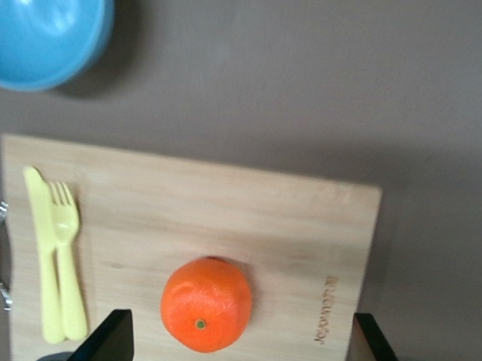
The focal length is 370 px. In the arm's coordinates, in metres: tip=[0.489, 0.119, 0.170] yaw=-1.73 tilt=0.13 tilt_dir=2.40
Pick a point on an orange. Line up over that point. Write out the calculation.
Orange: at (205, 304)
Going straight down, the gripper lands at: (268, 226)
Offset right in the image ~ -0.046 m
Offset up in the image ~ -0.048 m
Image right, in the arm's axes = (cos(yaw), sin(yaw)) = (cos(-1.73), sin(-1.73)) = (-0.159, -0.987)
Image up, in the arm's axes = (-sin(yaw), cos(yaw)) = (0.987, -0.159)
Move = offset right * image right + offset up * image up = -0.046 * (-0.159, -0.987) + (-0.048) * (0.987, -0.159) = (-0.040, 0.053) m
New position = tip + move = (0.489, 0.119) + (-0.040, 0.053) = (0.449, 0.172) m
Length of the move = sqrt((-0.040)**2 + 0.053**2) = 0.066 m
Lined up before moving (within 0.02 m)? 0.066 >= 0.02, so no
